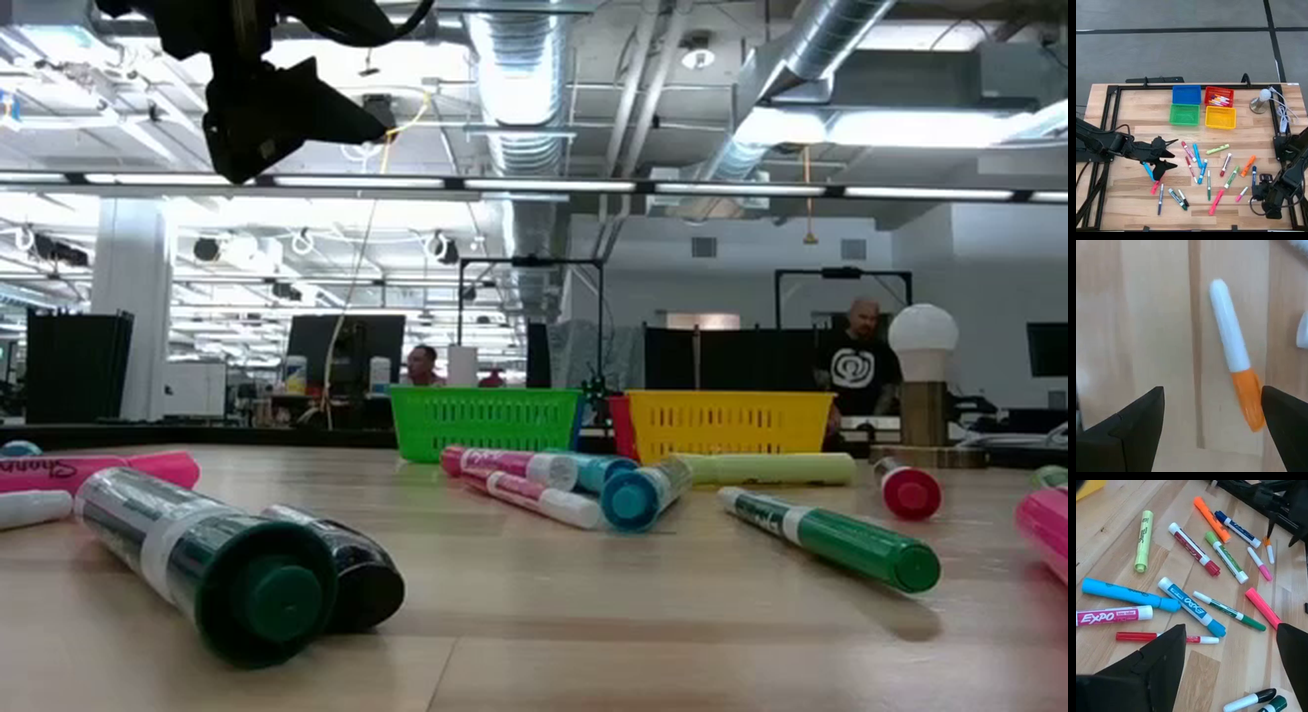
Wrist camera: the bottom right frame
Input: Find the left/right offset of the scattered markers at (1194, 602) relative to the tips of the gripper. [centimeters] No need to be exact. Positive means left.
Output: +4
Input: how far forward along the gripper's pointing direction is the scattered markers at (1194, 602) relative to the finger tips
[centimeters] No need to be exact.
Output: 19
